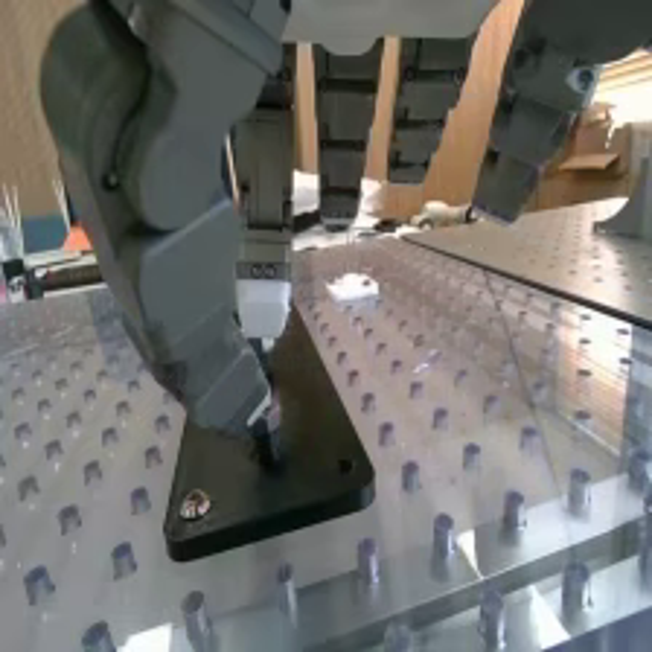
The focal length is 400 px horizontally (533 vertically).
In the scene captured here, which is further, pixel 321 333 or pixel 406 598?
pixel 321 333

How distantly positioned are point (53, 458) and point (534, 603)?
19.7 centimetres

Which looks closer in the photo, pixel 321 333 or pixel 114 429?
pixel 114 429

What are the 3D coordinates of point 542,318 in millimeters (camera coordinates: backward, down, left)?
(-254, -3, -136)

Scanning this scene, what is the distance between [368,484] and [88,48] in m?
0.113

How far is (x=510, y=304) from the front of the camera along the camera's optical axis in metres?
0.285

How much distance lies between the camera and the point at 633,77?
2693mm

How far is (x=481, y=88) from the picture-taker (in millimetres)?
2948

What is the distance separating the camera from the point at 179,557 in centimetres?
12.2

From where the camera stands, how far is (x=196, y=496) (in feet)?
0.441

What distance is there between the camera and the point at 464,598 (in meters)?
0.104

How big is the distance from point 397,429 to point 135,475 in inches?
4.35

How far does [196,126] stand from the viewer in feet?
0.211

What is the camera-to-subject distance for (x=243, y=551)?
0.124 meters

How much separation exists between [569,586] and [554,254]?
344 mm

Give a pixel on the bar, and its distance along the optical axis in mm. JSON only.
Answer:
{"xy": [312, 472], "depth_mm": 139}

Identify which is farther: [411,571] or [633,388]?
[633,388]

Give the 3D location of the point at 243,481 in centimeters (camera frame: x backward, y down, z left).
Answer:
(-14.0, 4.1, 3.1)
